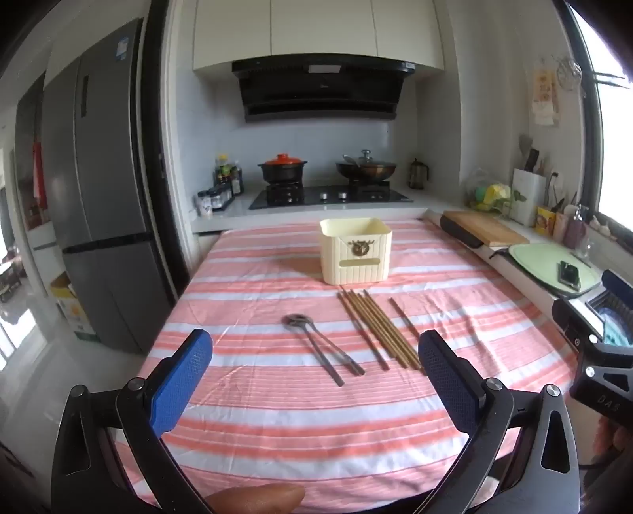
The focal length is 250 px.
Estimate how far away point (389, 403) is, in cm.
29.4
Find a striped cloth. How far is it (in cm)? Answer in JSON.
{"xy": [264, 416], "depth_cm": 28.3}
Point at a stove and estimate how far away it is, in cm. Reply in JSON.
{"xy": [277, 195], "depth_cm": 115.0}
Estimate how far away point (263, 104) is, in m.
1.103
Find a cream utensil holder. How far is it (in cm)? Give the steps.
Pixel: (355, 245)
Edge pixels: (321, 252), (390, 250)
Apparent span = sqrt((390 - 321)^2 + (252 - 250)^2) = 69 px
Actual span: about 16.0 cm
Depth = focal length * actual span / apparent span = 250 * 16.0 / 69 = 58.0 cm
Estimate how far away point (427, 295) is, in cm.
51.9
